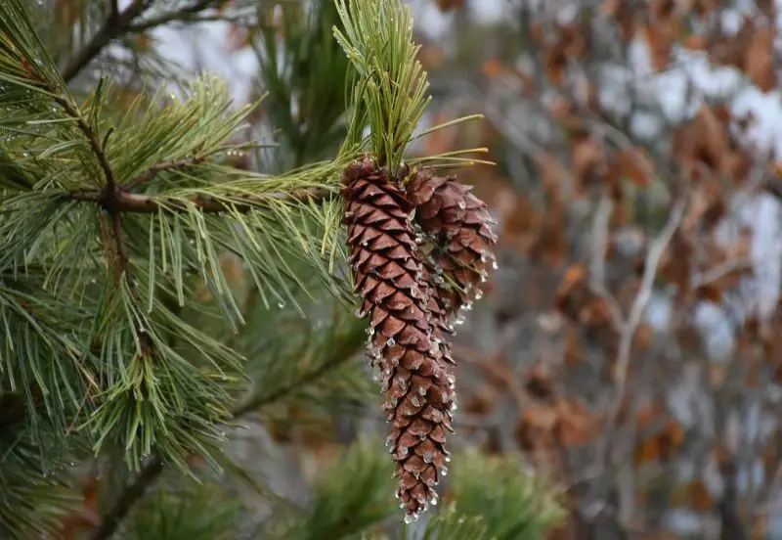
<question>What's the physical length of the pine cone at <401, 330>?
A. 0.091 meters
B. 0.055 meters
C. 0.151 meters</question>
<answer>C</answer>
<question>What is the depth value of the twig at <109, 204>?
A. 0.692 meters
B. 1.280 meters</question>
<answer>A</answer>
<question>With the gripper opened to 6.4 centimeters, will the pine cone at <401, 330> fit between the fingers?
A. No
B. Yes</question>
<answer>B</answer>
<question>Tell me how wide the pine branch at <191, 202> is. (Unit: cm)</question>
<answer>0.7 centimeters</answer>
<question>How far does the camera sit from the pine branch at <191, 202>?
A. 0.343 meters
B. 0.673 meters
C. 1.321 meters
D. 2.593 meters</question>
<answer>B</answer>
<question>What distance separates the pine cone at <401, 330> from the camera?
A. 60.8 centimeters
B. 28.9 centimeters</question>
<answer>A</answer>
